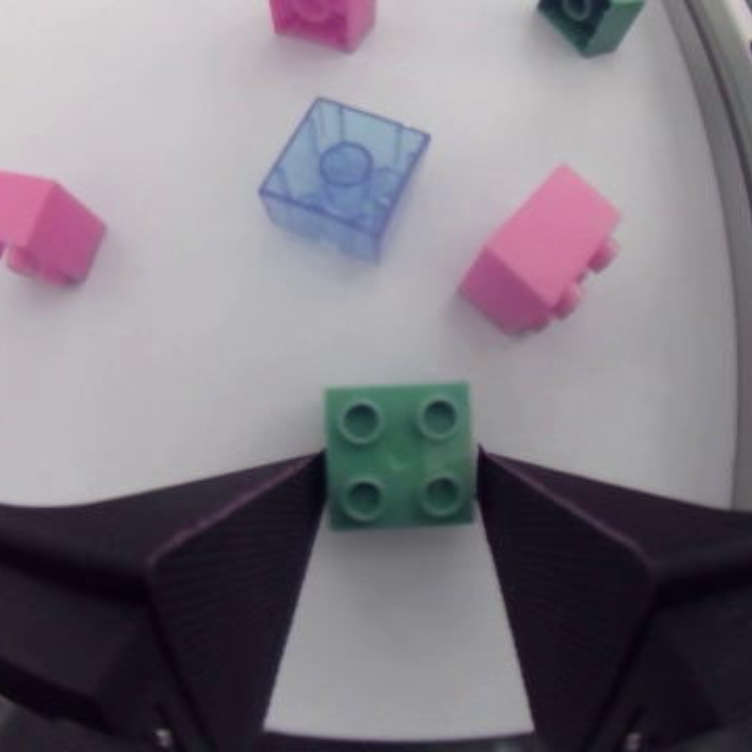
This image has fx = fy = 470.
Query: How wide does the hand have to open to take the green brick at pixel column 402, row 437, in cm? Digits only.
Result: 3.1
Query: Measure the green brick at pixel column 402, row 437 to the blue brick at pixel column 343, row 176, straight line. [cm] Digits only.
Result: 6.1
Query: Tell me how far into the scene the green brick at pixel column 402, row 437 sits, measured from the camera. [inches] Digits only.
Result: 4.0
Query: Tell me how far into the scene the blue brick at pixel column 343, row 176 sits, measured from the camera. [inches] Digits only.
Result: 4.2
